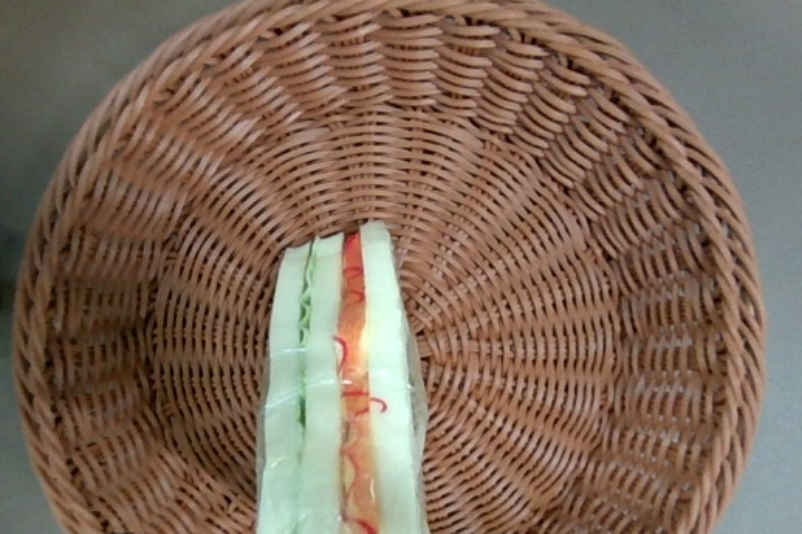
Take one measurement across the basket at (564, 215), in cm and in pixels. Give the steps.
Physical span ~ 29.2 cm
Opposite edges: (50, 498), (725, 169)
Span in pixels = sqrt((725 - 50)**2 + (498 - 169)**2) = 751 px
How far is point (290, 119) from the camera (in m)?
0.263
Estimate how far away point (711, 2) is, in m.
0.269
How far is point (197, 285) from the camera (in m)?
0.273
